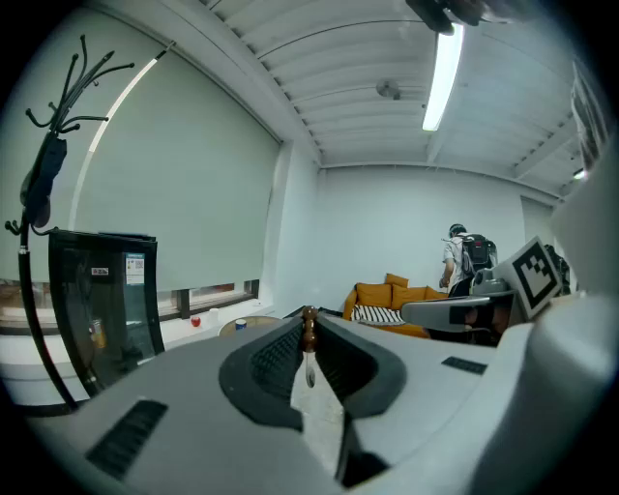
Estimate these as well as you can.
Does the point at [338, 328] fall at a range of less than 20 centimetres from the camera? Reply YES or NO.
YES.
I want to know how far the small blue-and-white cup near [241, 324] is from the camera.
87.8 centimetres.
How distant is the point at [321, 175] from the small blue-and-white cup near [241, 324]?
269.6 centimetres.
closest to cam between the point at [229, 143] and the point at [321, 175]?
The point at [229, 143].
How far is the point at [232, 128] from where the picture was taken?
109.5 centimetres.
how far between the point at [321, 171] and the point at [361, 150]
83.2 centimetres.
